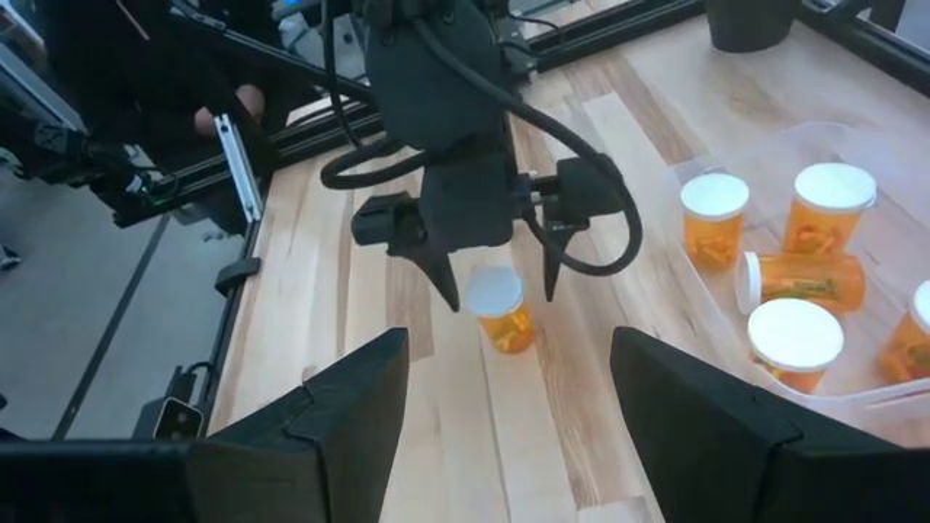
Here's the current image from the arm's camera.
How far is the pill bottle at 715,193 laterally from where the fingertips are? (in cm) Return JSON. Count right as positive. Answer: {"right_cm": 17.1}
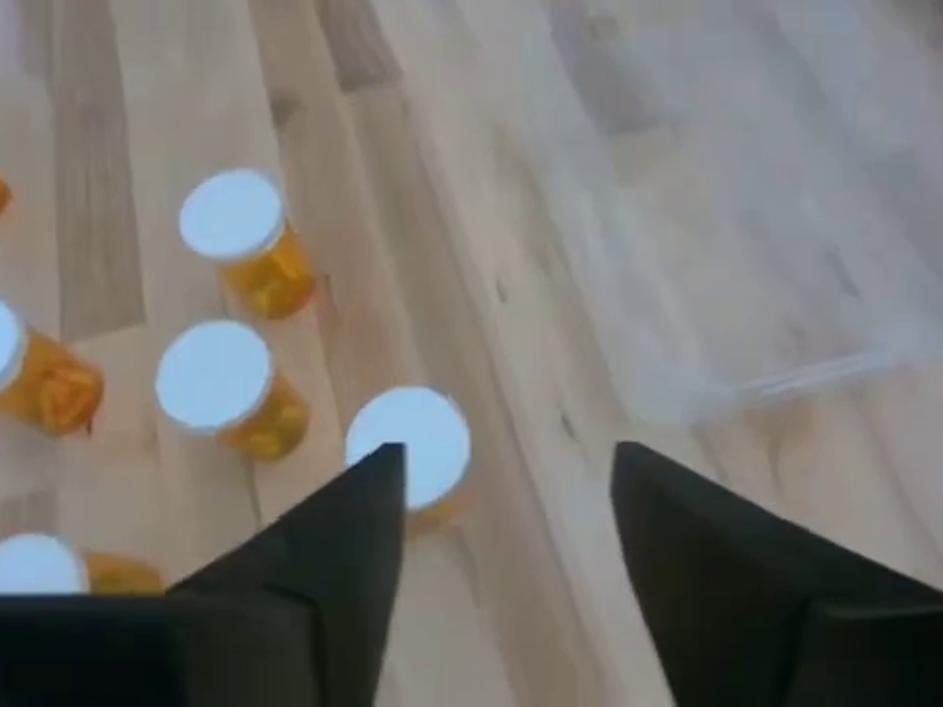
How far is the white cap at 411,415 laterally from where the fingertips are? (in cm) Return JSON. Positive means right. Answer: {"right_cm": -2.5}
